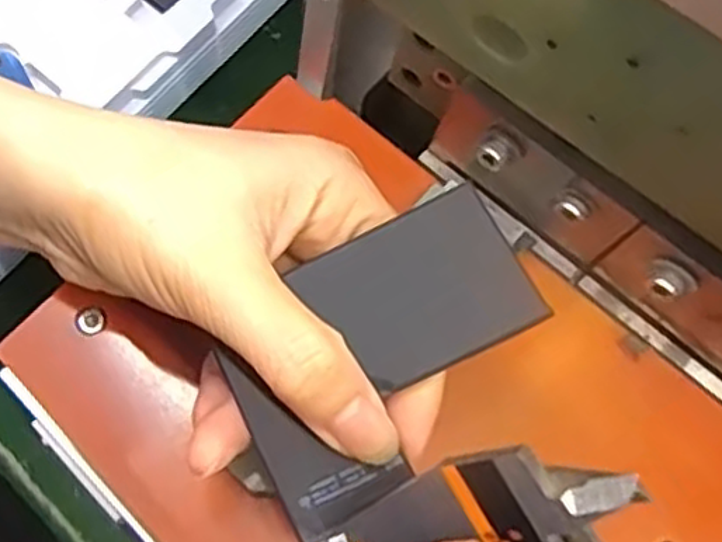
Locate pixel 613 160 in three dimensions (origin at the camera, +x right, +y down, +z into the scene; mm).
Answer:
(61, -29, 222)

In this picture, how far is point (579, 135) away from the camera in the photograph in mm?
223

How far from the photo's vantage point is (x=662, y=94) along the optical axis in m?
0.194

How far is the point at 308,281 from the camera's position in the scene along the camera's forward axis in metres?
0.215

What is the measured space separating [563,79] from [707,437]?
0.391ft

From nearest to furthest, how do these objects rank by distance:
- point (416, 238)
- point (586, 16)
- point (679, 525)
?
point (586, 16)
point (416, 238)
point (679, 525)

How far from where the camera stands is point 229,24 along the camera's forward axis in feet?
1.292

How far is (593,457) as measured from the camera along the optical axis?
0.859 ft

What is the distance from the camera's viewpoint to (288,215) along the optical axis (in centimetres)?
21.5

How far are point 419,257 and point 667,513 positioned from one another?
0.107 m

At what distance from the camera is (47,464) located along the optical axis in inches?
13.78

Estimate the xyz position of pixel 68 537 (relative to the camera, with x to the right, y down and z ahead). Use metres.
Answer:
(-0.118, 0.106, 0.342)

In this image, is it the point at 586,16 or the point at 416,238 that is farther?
the point at 416,238

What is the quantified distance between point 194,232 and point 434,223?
6.1cm

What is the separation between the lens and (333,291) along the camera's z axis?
21.6 cm

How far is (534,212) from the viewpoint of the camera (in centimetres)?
28.1

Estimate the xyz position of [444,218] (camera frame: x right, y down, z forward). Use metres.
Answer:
(0.020, -0.014, 0.218)

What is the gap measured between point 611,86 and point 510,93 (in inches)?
1.23

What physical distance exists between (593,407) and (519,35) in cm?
11.5

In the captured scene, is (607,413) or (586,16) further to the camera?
(607,413)

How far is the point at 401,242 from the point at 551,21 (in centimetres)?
6.4

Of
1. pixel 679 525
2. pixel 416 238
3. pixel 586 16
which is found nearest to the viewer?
pixel 586 16
